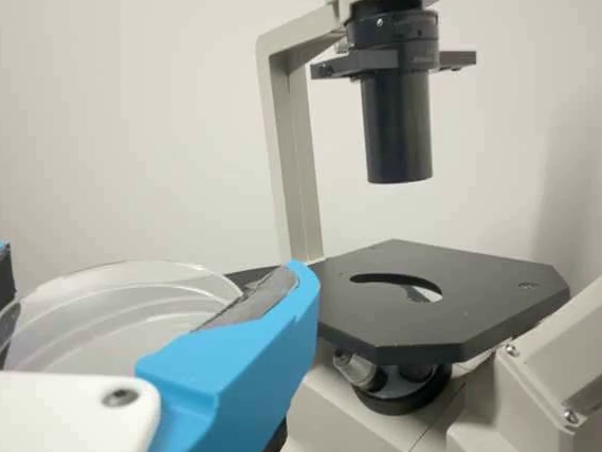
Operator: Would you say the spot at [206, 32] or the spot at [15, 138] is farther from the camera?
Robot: the spot at [15, 138]
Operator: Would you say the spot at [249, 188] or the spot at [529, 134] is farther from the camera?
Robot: the spot at [249, 188]
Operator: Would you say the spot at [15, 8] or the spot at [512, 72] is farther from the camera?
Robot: the spot at [15, 8]
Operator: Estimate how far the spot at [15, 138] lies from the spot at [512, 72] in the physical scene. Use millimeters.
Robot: about 955 millimeters
